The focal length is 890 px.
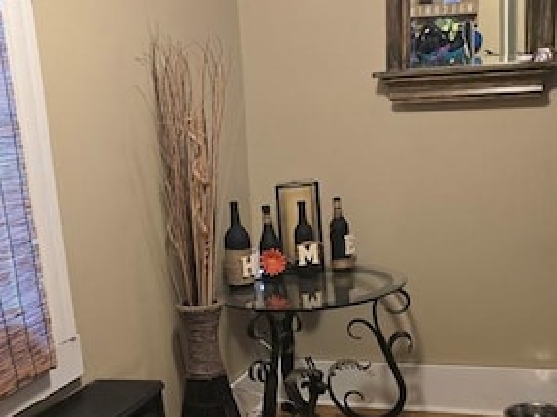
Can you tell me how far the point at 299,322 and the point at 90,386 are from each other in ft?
4.38

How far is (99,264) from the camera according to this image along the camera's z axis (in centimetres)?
262

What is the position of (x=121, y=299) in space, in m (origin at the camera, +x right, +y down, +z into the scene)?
(-0.49, 0.28, 2.72)

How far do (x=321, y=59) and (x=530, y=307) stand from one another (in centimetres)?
125

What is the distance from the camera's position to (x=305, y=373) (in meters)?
3.42

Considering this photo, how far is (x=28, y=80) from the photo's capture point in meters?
2.32

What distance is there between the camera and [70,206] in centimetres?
249

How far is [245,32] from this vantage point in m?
3.62

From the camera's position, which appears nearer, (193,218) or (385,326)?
(193,218)

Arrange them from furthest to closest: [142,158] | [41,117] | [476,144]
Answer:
1. [476,144]
2. [142,158]
3. [41,117]

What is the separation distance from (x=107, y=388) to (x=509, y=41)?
1861 mm

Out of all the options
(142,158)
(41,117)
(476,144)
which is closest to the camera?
(41,117)

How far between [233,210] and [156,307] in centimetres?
49

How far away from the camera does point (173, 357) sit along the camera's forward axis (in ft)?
10.00

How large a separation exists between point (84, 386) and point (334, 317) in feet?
4.60

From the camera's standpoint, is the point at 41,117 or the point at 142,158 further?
the point at 142,158

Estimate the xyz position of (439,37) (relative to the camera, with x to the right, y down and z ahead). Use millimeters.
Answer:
(581, -612, 3334)

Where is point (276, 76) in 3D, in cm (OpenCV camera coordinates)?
(-1, -52, 361)

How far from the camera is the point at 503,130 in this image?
11.0 ft

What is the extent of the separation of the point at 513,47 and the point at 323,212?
0.94 m

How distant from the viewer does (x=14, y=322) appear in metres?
2.20

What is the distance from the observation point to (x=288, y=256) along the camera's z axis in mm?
3445

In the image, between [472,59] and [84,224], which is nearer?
[84,224]
